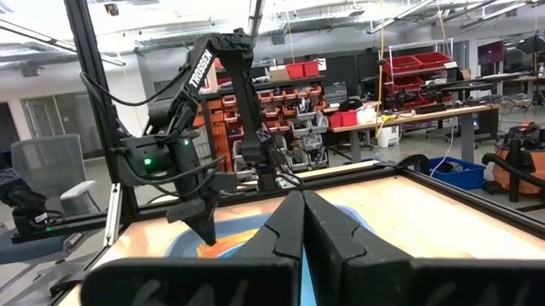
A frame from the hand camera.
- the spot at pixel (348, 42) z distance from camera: 193 inches.
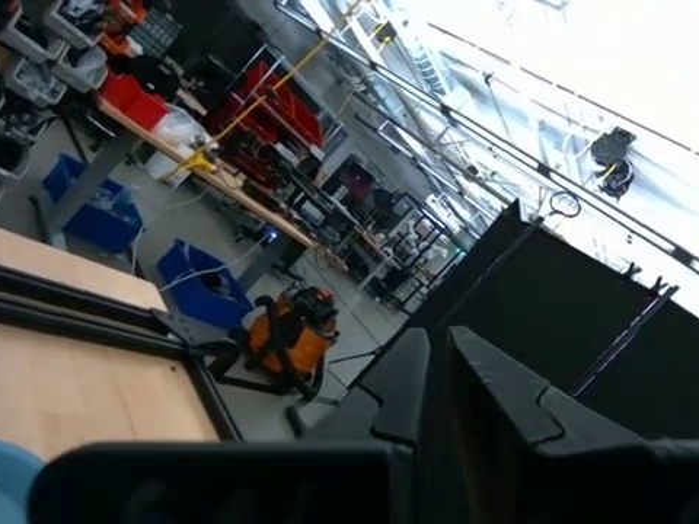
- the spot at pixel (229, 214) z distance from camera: 186 inches.
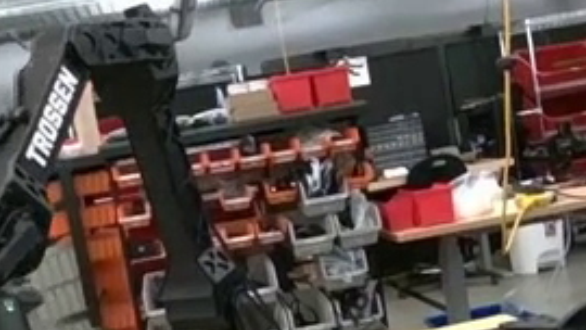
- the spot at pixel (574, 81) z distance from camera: 149 inches.
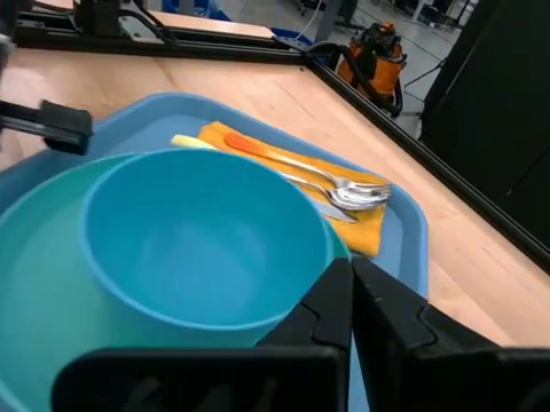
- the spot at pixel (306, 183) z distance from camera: 16 inches.
